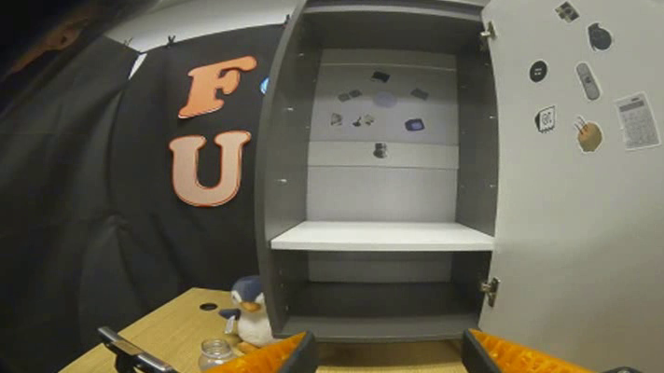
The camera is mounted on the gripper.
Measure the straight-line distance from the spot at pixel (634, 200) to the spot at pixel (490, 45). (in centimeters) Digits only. 46.8
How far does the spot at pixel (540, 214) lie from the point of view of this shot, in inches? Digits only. 12.1
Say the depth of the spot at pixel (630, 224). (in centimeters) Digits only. 15.0
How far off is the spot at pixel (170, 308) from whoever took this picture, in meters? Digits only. 0.718
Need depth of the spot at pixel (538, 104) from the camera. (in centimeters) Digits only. 31.3
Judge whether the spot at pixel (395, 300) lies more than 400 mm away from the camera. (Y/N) Y.
